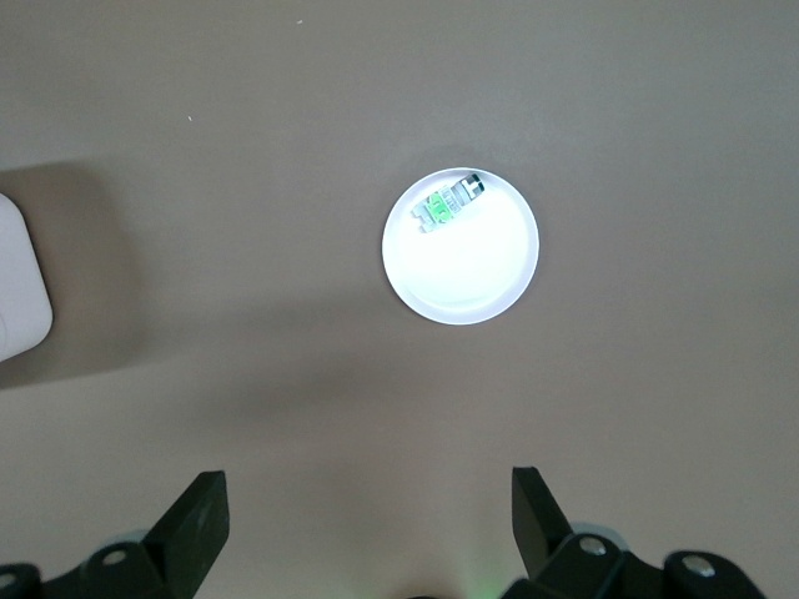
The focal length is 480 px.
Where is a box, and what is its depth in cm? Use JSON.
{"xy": [19, 281], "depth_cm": 53.8}
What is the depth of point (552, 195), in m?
0.580
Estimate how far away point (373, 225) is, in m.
0.586
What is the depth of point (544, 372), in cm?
62.1
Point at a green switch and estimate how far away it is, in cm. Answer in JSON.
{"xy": [447, 204], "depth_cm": 55.7}
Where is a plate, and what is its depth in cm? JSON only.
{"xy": [468, 268], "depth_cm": 59.2}
